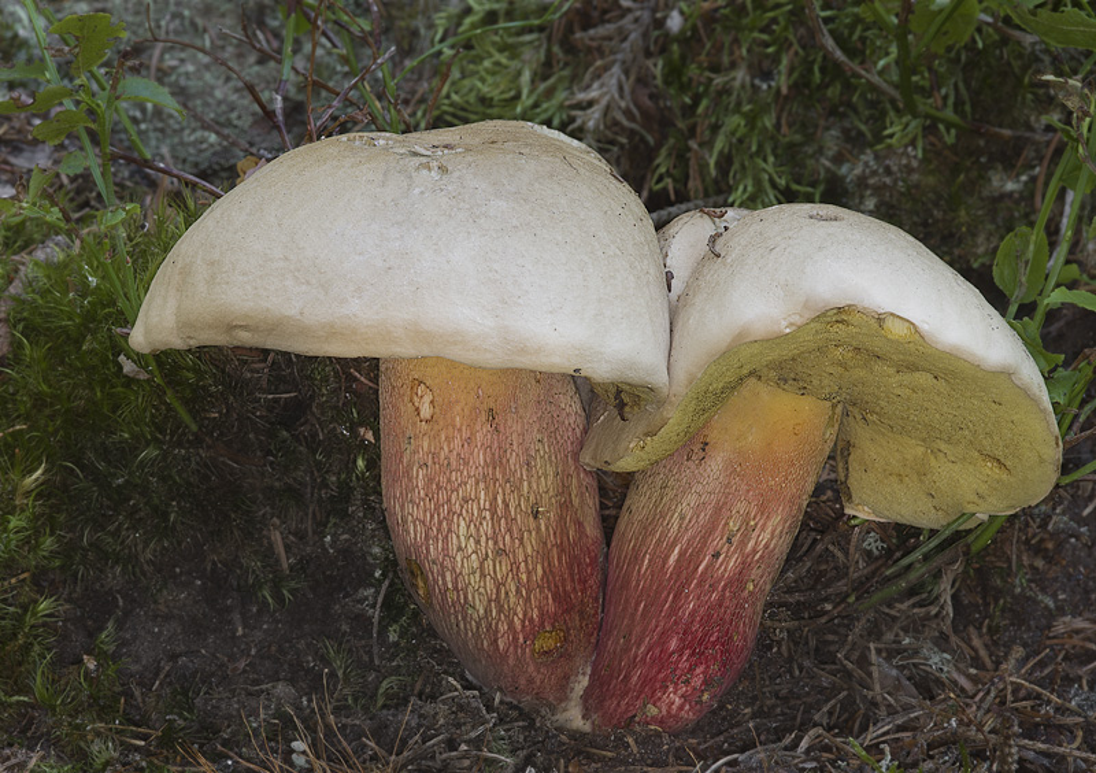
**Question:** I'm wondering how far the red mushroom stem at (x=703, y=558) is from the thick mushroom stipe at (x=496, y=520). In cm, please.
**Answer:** 5.4 cm

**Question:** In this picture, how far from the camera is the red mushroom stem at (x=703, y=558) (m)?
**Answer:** 0.298 m

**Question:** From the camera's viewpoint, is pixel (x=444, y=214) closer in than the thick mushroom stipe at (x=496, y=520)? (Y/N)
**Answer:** Y

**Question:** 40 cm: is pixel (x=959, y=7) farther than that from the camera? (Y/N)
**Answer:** N

